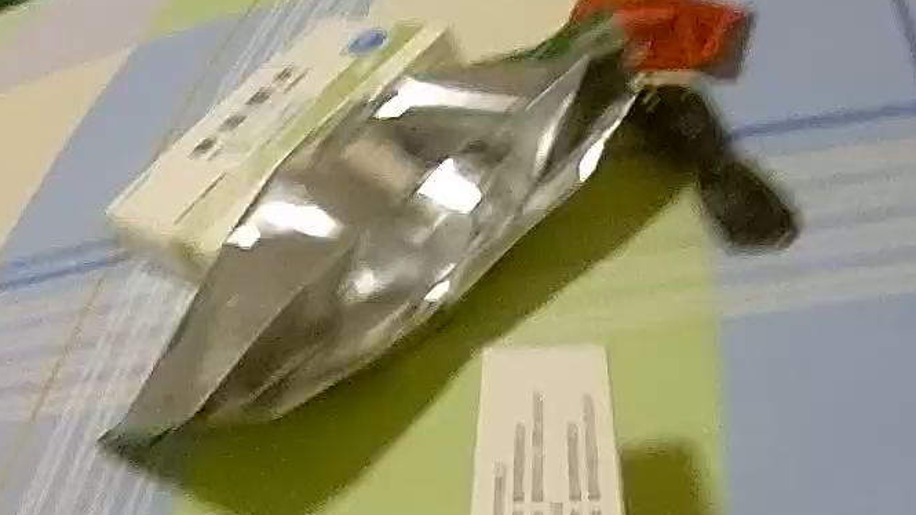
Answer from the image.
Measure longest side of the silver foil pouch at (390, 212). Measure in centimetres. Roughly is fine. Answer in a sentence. It measures roughly 19 centimetres.
